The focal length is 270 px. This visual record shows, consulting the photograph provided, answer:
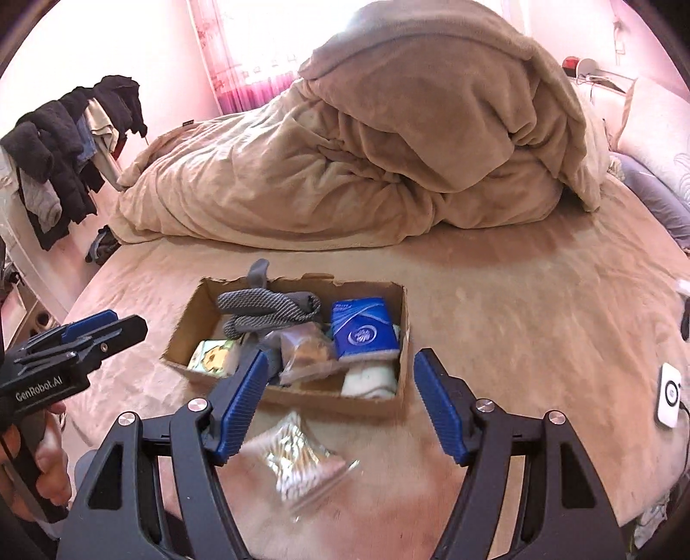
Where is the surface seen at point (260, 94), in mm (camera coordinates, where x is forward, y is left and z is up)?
(2181, 837, 1966)

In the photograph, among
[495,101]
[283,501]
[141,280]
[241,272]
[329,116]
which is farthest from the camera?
[141,280]

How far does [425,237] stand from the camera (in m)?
0.418

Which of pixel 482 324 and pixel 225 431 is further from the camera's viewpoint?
pixel 482 324

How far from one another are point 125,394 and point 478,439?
1.463ft

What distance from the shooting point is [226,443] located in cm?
6.6

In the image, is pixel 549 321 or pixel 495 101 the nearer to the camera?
pixel 495 101

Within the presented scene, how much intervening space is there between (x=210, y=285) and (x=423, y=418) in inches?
11.65

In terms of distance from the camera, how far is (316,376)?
226 millimetres

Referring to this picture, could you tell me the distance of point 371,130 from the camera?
0.326 meters

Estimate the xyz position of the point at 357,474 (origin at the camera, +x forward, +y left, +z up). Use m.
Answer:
(0.198, -0.015, -0.177)

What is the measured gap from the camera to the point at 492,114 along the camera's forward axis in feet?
0.744

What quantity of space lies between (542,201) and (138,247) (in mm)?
996

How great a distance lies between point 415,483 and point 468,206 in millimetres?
395

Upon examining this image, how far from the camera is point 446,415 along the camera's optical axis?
7.8cm

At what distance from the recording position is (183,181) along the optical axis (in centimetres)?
48.0

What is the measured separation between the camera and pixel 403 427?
22.3 cm

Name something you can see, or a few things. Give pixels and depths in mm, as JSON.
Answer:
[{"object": "shallow brown cardboard box", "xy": [293, 340], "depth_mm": 237}, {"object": "cartoon animal", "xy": [214, 355], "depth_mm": 265}, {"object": "tan plush bed cover", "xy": [495, 310], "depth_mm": 293}, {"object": "blue tissue packet", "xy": [365, 329], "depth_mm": 240}, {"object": "heaped tan duvet", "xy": [388, 150], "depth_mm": 340}]
